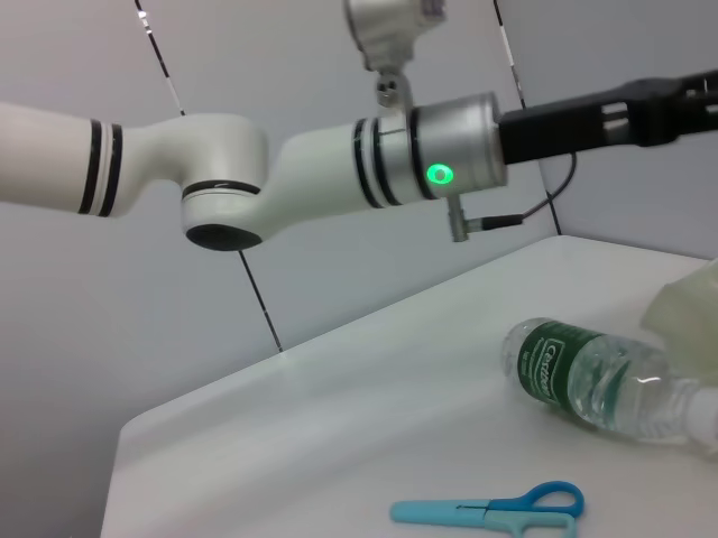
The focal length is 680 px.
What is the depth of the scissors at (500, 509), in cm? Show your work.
True size: about 12.2 cm
Edge pixels: (390, 509), (582, 509)
Apparent size = 582 - 390 = 192 px
Distance = focal length * true size / apparent size = 680 * 12.2 / 192 = 43.2 cm
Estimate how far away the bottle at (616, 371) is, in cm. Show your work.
True size: about 5.9 cm
Edge pixels: (600, 427), (627, 338)
Apparent size = sqrt((627 - 600)^2 + (427 - 338)^2) = 93 px
Distance = focal length * true size / apparent size = 680 * 5.9 / 93 = 43.1 cm
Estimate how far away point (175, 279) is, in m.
0.804
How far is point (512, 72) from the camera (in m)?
0.867
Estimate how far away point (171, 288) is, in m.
0.804
